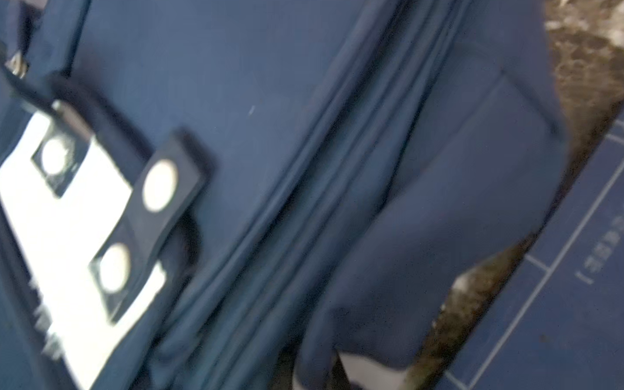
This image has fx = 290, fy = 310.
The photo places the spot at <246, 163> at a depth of 3.5 inches.
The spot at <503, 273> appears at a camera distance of 4.7 inches.
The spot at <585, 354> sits 4.0 inches from the camera.
